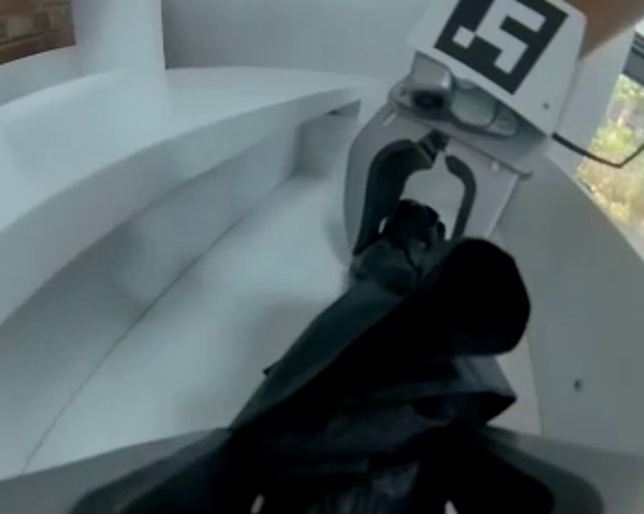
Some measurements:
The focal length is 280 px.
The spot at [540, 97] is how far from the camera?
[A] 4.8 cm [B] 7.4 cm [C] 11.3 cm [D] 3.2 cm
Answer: C
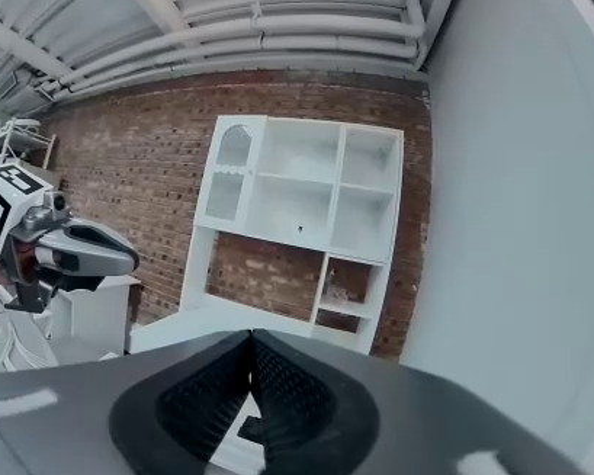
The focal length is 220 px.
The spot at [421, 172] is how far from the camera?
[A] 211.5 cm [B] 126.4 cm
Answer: B
